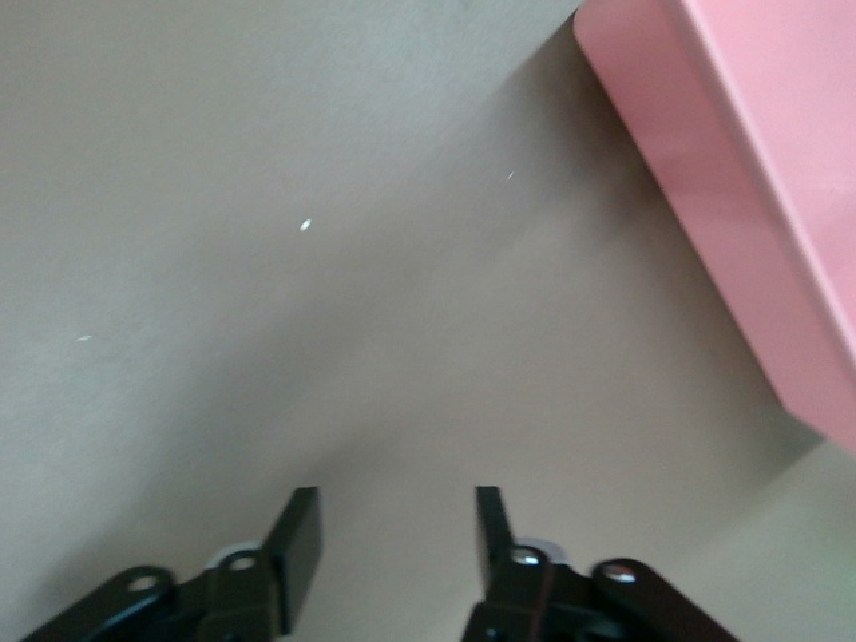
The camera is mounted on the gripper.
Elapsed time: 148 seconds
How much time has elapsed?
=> The elapsed time is 148 seconds.
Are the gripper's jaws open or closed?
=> The gripper's jaws are open, with a gap between them.
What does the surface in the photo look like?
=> It is a plain, smooth greyish surface with a few tiny pale specks on it.
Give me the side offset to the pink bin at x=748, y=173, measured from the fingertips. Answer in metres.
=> 0.139 m right
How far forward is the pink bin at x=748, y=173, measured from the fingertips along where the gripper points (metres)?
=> about 0.055 m
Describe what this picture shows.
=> Two black gripper fingers reach in from the bottom edge over a plain greyish surface, with part of a pink, box-like object at the upper right.
